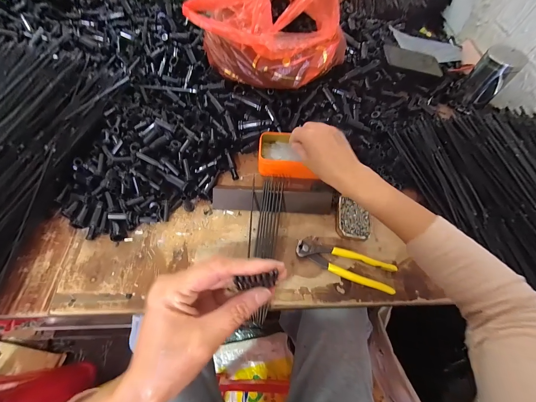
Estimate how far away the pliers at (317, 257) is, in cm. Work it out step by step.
Opposite edges: (297, 255), (393, 288)
Actual size across the line of sight ≈ 17.1 cm
Size in pixels = √((393 − 297)² + (288 − 255)²) = 102 px
Focal length ≈ 250 px
Distance = focal length × actual size ÷ size in pixels = 250 × 17.1 ÷ 102 = 41.9 cm
